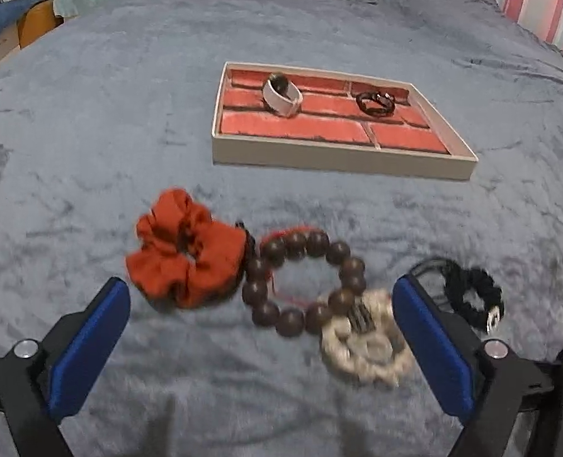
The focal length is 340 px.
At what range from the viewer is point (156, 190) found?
32.1 cm

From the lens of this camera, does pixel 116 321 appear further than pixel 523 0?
No

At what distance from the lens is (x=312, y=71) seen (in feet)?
1.719

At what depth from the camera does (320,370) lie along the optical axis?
0.222 meters

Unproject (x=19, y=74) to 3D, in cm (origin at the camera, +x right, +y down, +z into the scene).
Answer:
(-50.4, -27.7, 46.7)

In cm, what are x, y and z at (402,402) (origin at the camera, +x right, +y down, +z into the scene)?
(8.5, 12.3, 20.8)

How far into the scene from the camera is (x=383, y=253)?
30.0cm

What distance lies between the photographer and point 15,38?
4.023 ft

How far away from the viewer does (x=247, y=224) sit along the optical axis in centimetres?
30.7

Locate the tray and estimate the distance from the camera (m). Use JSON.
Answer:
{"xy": [336, 163], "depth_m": 0.371}

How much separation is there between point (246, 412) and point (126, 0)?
130.8 centimetres

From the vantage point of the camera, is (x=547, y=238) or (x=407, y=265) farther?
(x=547, y=238)

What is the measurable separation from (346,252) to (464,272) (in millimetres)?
111

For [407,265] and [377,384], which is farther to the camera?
[407,265]

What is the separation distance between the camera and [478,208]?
0.373m

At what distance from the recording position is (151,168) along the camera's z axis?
34.1cm

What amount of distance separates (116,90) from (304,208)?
360mm

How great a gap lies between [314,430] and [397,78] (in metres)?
0.679
